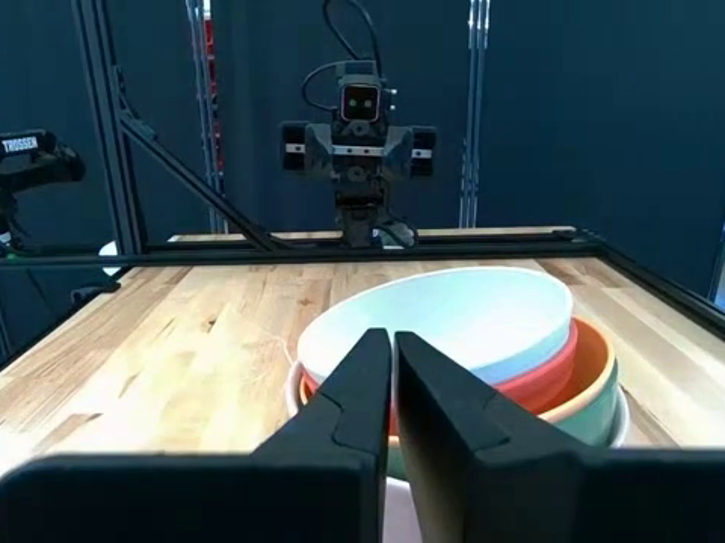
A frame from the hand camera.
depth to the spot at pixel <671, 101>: 1.559 m
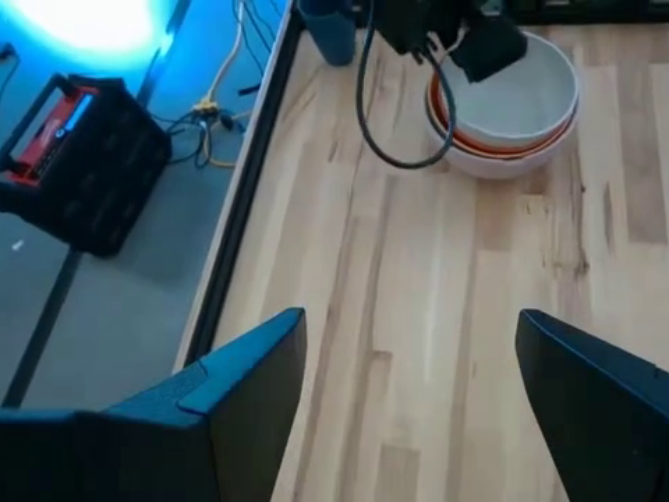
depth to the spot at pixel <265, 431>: 0.077 m
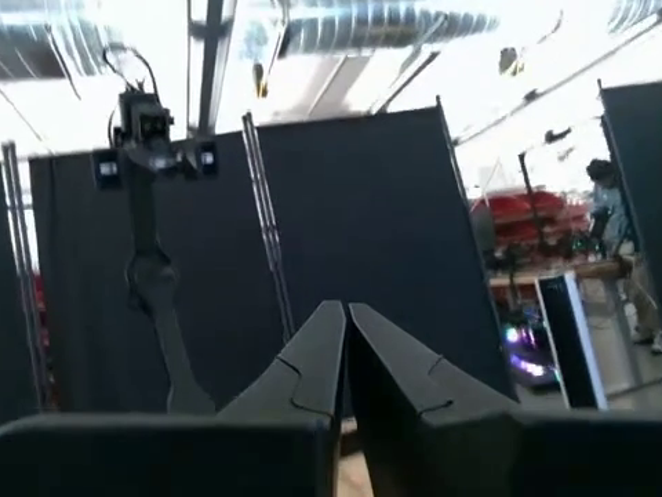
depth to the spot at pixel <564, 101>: 3.858 m
